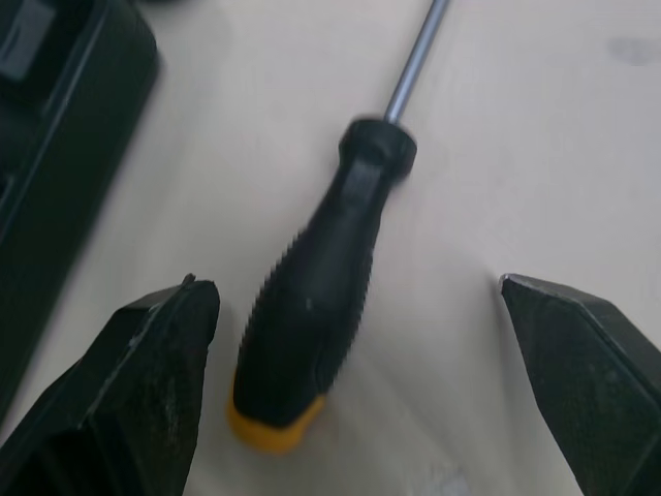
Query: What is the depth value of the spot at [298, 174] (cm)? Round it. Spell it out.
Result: eleven centimetres
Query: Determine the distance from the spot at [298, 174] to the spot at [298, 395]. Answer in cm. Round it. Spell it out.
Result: six centimetres
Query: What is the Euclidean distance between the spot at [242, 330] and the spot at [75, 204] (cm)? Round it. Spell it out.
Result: six centimetres
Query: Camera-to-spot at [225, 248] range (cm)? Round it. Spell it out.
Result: eleven centimetres
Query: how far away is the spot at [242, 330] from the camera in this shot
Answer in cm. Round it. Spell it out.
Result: eleven centimetres
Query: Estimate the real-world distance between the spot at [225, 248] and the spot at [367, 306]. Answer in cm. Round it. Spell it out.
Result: four centimetres
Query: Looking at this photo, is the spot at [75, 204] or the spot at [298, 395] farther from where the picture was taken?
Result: the spot at [75, 204]
